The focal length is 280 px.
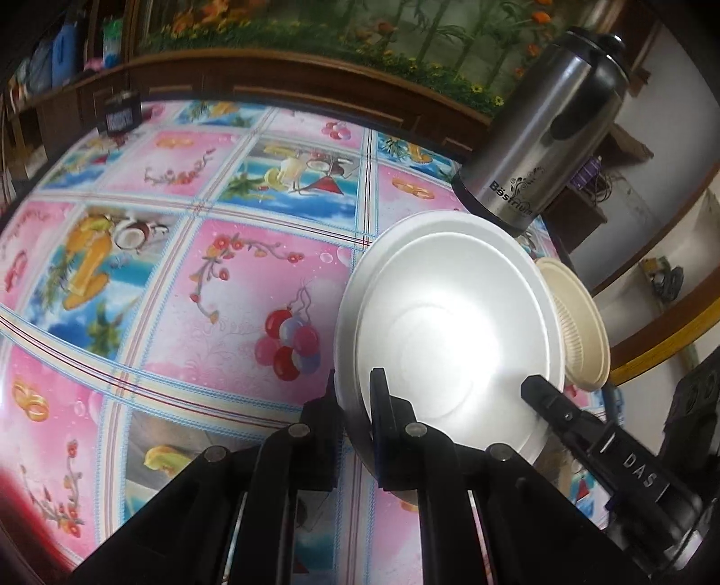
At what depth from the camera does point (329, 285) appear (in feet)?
0.607

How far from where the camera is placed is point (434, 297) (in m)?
0.161

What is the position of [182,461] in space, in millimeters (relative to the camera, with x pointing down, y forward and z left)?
(80, 103, 89)

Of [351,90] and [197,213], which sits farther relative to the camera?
[351,90]

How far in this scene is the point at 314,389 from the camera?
14.7cm

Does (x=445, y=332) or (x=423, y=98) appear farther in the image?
(x=423, y=98)

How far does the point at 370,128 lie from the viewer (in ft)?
1.110

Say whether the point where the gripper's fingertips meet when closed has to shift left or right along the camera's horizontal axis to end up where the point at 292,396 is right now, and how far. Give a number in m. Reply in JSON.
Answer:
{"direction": "left", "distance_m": 0.034}

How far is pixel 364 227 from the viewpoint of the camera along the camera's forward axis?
22.5 cm

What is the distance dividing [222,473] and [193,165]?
25.9 cm

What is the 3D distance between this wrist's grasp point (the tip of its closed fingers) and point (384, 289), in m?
0.046

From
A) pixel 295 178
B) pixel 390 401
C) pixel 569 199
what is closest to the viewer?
pixel 390 401

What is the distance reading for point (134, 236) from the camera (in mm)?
153

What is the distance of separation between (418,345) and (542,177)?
24.7 cm

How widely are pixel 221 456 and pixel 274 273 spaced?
131 mm

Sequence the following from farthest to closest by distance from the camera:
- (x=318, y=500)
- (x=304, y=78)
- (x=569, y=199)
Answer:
(x=569, y=199) > (x=304, y=78) > (x=318, y=500)

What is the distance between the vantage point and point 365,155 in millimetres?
292

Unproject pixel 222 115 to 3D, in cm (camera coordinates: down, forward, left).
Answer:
(-24.3, 26.5, 17.2)

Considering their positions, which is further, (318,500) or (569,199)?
(569,199)

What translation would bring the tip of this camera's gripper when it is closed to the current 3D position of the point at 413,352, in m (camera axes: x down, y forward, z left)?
(-0.007, 0.025, -0.033)

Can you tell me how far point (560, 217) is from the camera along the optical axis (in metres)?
0.968

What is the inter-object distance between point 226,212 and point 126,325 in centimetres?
11.3

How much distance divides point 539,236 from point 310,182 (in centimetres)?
33.8

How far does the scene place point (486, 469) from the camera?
0.061 m

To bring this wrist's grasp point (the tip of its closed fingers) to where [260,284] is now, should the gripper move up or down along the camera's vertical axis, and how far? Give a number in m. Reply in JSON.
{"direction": "up", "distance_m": 0.048}

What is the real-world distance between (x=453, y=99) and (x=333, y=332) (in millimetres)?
1078

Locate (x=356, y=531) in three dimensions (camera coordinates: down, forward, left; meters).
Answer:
(0.121, 0.112, 0.000)
